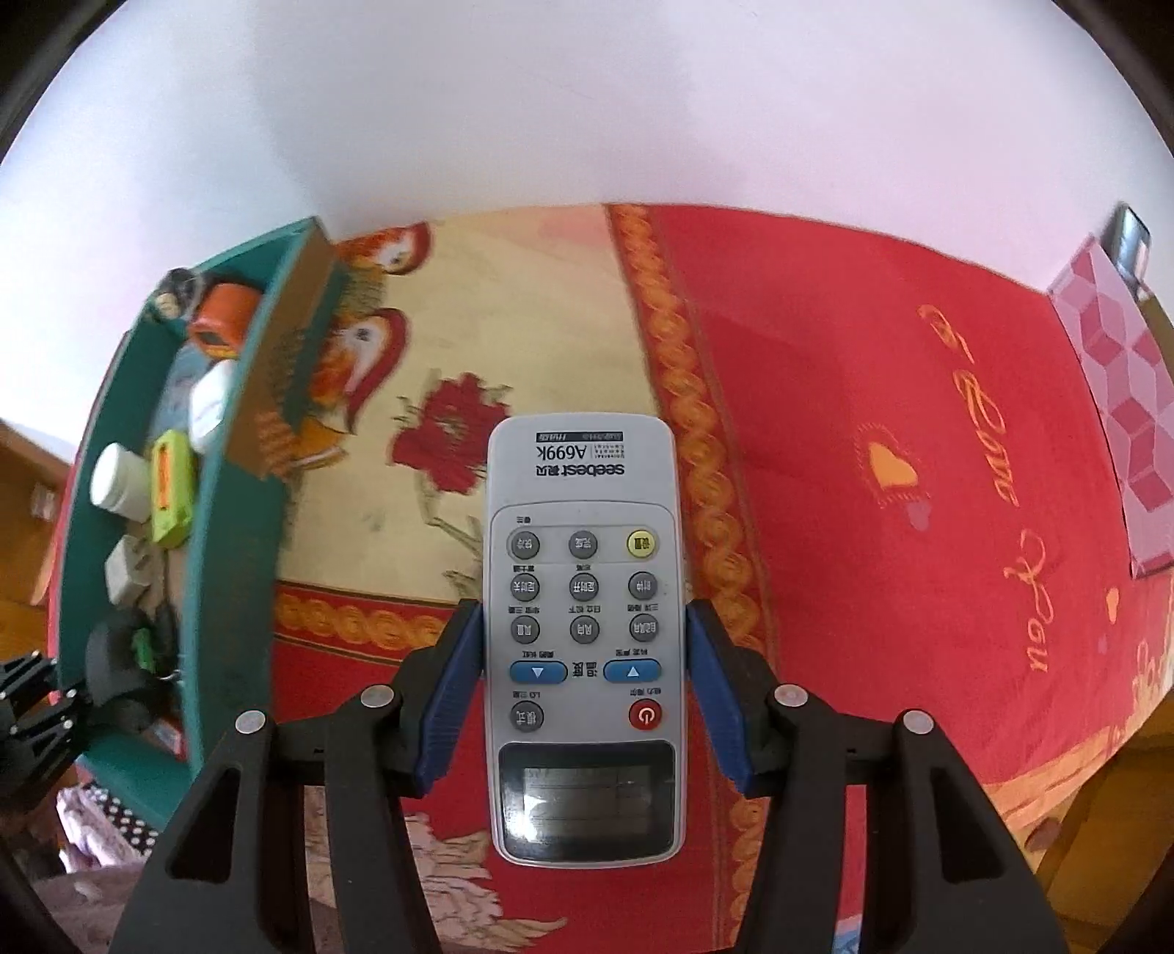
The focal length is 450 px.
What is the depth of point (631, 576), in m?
0.11
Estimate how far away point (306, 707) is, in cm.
15.2
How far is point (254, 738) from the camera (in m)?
0.06
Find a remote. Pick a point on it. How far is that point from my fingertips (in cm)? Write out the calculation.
Where the fingertips would meet: pixel (591, 618), depth ≈ 12.9 cm
Remote: pixel (585, 597), depth ≈ 10.9 cm
Forward = object depth - fingertip depth = 10.9 - 12.9 = -2.0 cm
Right of the fingertips ≈ -0.2 cm
Down from the fingertips ≈ -1.1 cm
Distance = sqrt(forward^2 + right^2 + down^2) = sqrt((-2.0)^2 + (-0.2)^2 + (-1.1)^2) = 2.3 cm
